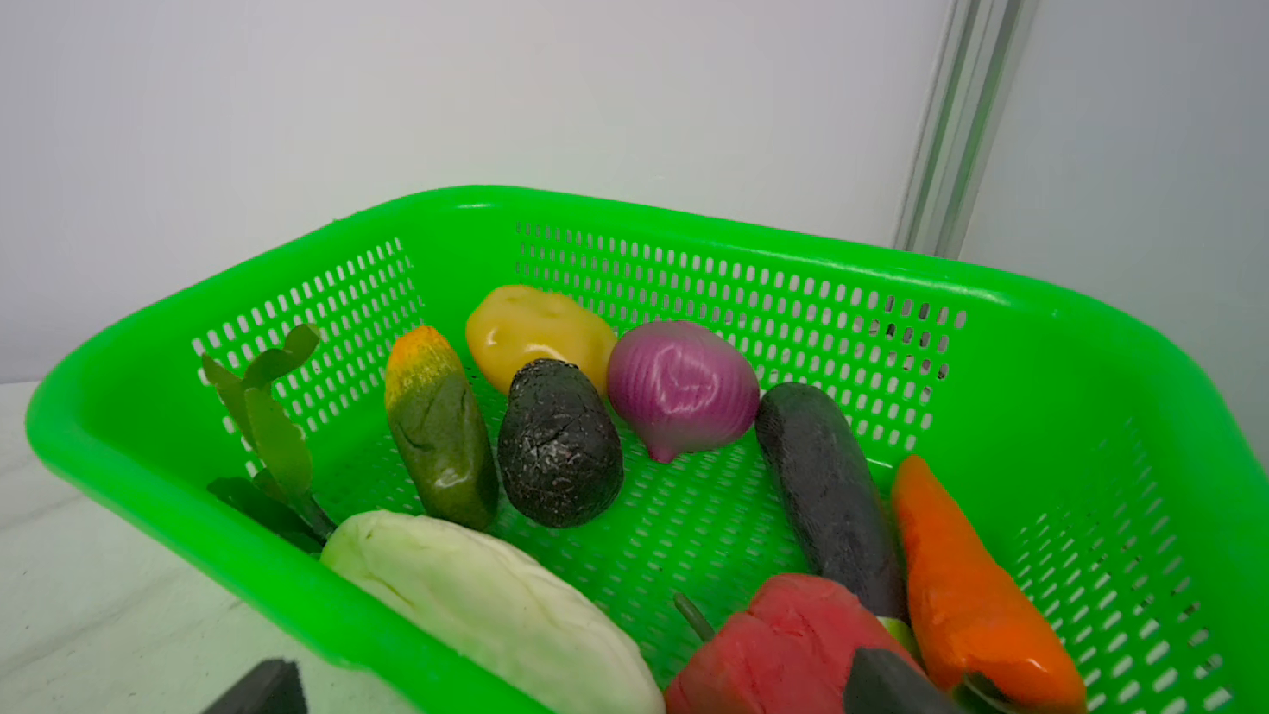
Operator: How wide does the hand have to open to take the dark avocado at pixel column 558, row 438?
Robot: About 52 mm
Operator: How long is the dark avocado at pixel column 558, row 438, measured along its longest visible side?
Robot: About 74 mm
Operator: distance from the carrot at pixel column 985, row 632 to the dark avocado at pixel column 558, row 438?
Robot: About 152 mm
